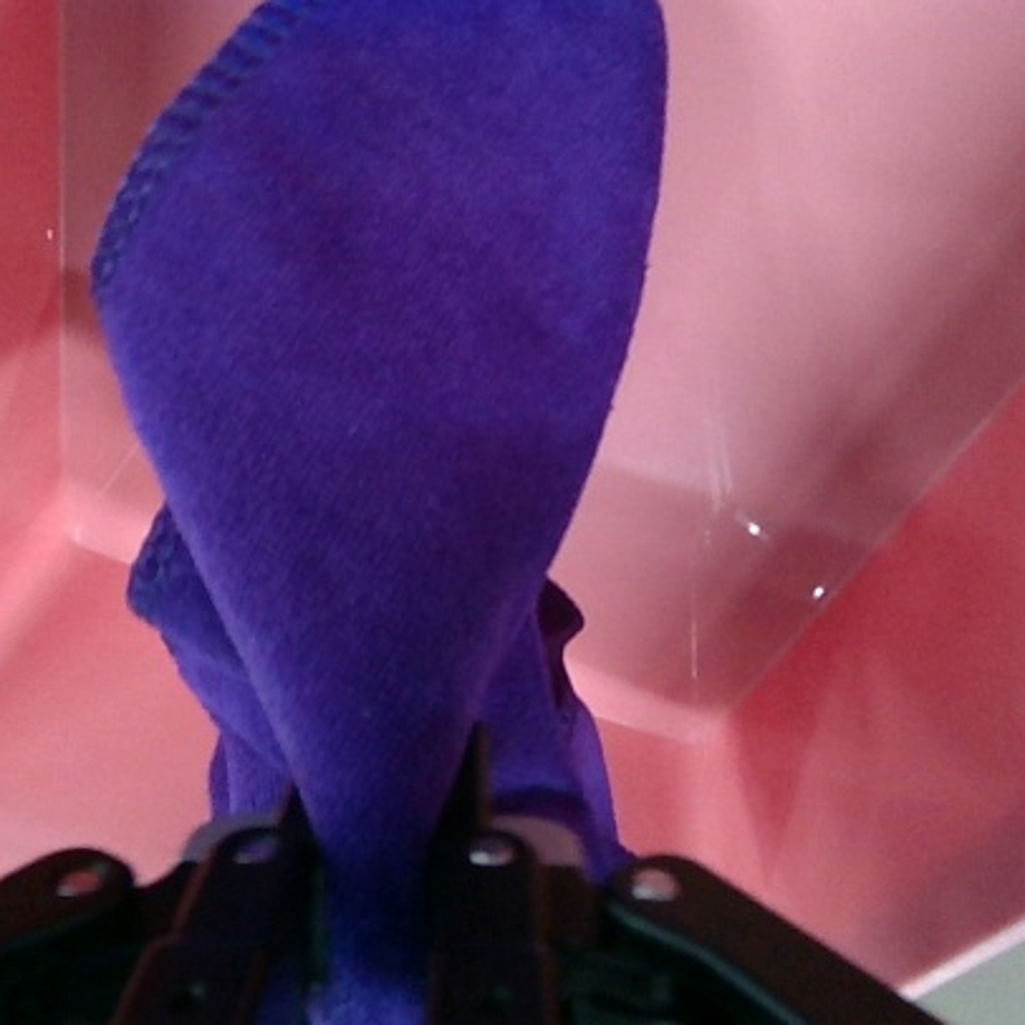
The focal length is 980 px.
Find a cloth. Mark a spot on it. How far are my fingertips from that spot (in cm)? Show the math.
Where the fingertips would meet: at (403, 778), depth ≈ 16.4 cm
Cloth: at (369, 266), depth ≈ 14.0 cm
Forward = object depth - fingertip depth = 14.0 - 16.4 = -2.4 cm
Right of the fingertips ≈ -0.3 cm
Down from the fingertips ≈ -8.2 cm
Total distance = sqrt(forward^2 + right^2 + down^2) = sqrt((-2.4)^2 + (-0.3)^2 + (-8.2)^2) = 8.5 cm
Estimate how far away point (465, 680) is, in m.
0.128
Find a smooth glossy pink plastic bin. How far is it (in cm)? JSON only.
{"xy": [925, 652], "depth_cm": 21.4}
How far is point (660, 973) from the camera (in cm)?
10.2
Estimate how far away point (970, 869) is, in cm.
18.1
